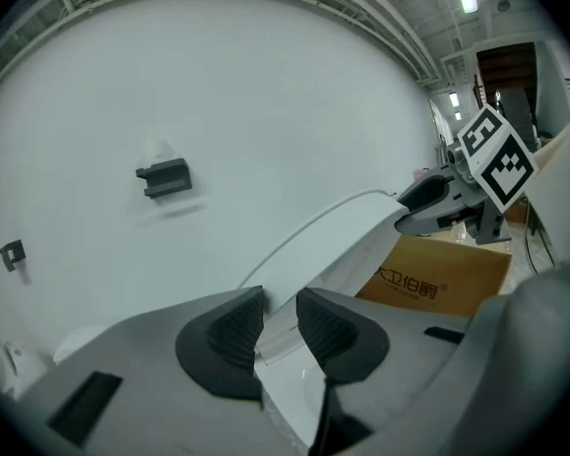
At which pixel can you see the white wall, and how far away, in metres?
[213, 85], 0.440 metres

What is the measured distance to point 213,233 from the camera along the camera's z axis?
0.571 meters

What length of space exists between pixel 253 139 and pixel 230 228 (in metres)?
0.401

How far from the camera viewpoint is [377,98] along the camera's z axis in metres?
0.909

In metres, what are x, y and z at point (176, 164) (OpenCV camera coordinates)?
(-0.357, -0.203, 0.394)

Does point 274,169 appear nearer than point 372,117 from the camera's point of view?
Yes

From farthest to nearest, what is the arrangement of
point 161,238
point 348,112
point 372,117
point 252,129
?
point 372,117 → point 348,112 → point 252,129 → point 161,238

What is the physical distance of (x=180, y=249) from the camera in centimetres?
52.2

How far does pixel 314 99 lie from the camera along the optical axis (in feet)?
2.158

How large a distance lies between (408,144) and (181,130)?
2.001 meters

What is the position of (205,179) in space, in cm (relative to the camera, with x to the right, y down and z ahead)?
(-31.4, -18.7, 52.0)

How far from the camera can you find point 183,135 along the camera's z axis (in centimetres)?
44.6

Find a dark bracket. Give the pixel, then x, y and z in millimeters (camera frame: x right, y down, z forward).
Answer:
[166, 177], at (-446, -183, 448)

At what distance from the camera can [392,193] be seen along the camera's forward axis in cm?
111.1

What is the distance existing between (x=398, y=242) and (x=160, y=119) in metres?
1.138

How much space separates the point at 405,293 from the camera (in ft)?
1.975

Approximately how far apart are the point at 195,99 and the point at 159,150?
283 millimetres

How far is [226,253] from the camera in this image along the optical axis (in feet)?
2.000

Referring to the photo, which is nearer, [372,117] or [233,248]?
[233,248]
